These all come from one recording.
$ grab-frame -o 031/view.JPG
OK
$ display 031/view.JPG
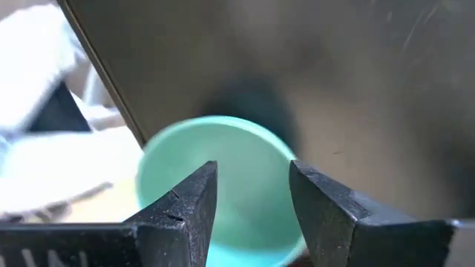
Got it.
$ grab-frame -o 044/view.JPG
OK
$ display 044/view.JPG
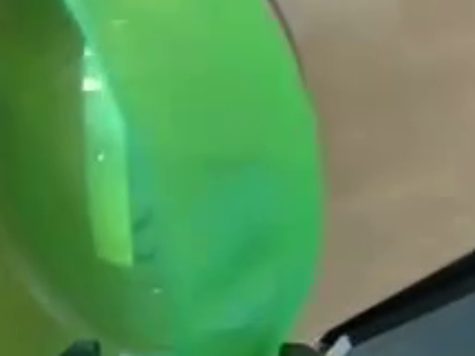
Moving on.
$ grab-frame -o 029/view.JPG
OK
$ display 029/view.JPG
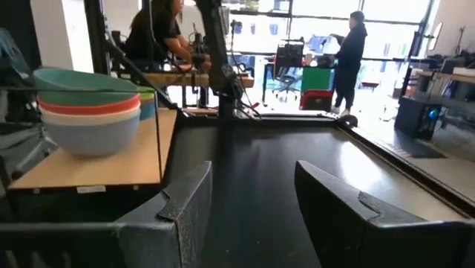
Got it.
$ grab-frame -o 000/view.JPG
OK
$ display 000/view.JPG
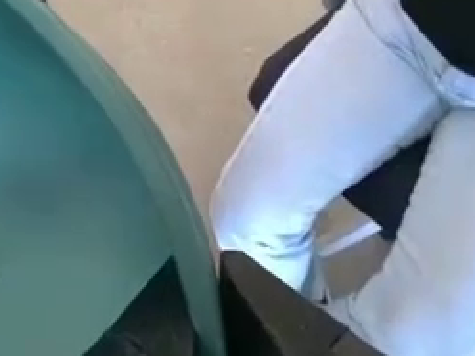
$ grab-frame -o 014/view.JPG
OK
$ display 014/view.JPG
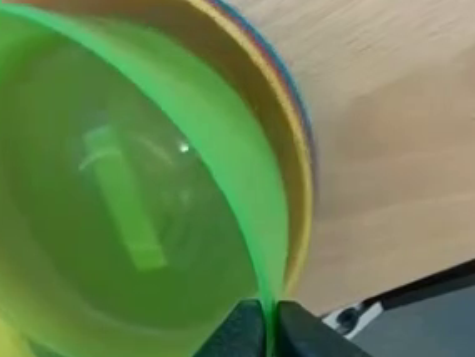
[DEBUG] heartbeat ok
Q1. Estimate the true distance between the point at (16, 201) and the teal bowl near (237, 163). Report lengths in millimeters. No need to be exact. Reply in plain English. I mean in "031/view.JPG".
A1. Around 769 millimetres, point to point.

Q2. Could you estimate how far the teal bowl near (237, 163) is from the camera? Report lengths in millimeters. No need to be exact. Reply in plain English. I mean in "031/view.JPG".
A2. 229 millimetres or so.

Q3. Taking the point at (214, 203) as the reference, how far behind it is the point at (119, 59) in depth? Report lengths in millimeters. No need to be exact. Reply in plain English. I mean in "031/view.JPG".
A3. 153 millimetres farther.

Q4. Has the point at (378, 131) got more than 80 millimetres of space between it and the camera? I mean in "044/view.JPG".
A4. Yes

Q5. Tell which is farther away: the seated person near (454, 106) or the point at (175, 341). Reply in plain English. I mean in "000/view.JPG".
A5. The seated person near (454, 106) is further away.

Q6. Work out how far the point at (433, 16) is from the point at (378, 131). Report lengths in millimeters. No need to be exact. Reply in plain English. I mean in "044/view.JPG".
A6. They're about 30 millimetres apart.

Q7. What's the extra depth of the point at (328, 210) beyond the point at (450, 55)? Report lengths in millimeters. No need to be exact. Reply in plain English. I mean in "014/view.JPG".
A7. 27 millimetres behind.

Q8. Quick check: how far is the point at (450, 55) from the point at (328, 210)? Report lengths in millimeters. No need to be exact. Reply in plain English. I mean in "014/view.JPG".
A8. Best guess: 67 millimetres.

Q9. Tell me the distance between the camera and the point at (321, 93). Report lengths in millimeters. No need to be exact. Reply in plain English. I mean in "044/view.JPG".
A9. About 190 millimetres.

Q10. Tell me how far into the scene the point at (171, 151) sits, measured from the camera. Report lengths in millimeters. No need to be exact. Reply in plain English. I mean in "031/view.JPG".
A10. Maybe 215 millimetres.

